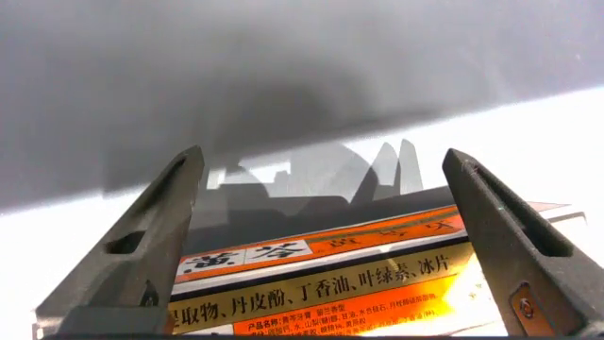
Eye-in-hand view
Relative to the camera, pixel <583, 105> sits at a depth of 17.1cm.
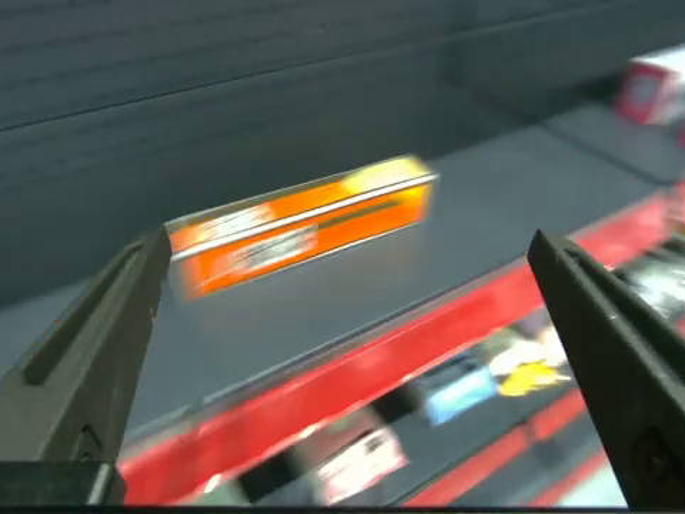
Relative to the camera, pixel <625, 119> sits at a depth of 54.5cm.
